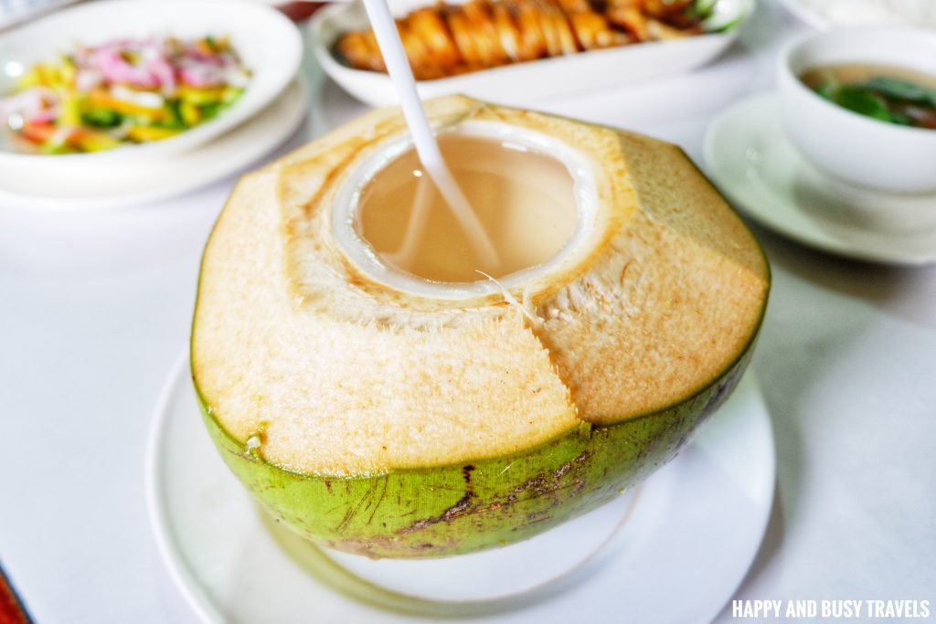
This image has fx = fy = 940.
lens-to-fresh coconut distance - 28.4 centimetres.
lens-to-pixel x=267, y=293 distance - 30.4 centimetres.
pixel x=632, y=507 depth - 33.3 centimetres.
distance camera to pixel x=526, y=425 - 27.6 centimetres.
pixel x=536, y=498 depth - 28.2 centimetres.
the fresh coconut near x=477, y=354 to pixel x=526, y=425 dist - 2.6 centimetres.
